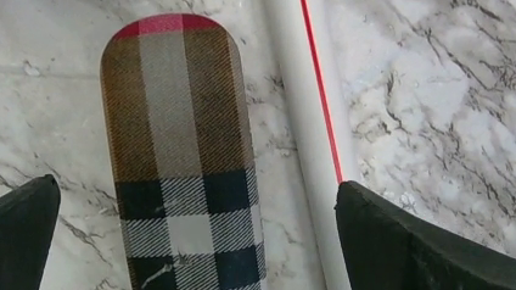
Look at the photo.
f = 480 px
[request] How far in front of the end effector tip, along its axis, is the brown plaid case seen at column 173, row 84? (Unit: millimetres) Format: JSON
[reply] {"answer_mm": 56}
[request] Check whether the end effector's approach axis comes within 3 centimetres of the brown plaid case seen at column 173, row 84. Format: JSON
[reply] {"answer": true}
